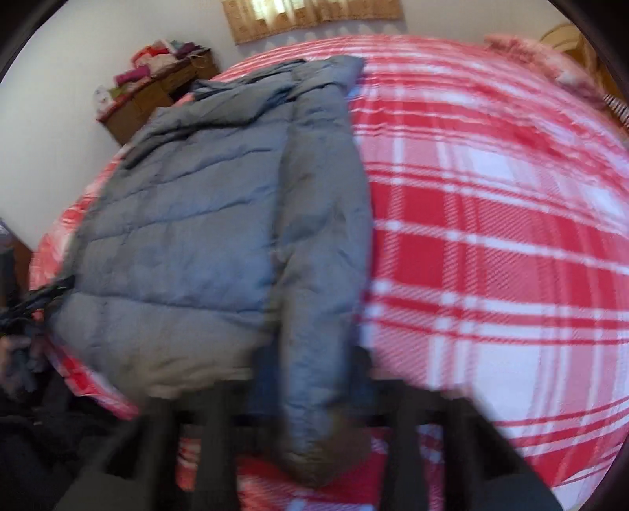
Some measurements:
Q1. Figure out whether the spot at pixel (217, 140) or the spot at pixel (450, 372) is nearer the camera.
A1. It's the spot at pixel (450, 372).

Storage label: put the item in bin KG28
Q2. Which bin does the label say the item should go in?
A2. The item should go in bin KG28.

Q3. Does the jacket near (188, 219) appear closer to the camera than the spot at pixel (439, 291) in this picture? Write 1 for yes and 0 for no.
A3. 0

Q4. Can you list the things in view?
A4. There is a grey jacket, a bed with a plaid cover, a pillow, a wooden piece of furniture with items piled on it, a curtained window and a black gripper.

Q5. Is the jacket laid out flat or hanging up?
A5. Laid out flat

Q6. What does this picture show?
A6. A wide-angle view from a gripper camera shows a grey quilted jacket lying on a bed with a red and white plaid cover, in a room with a curtained window.

Q7. From the camera, how far is the spot at pixel (276, 304)?
A7. About 0.119 metres from the camera.

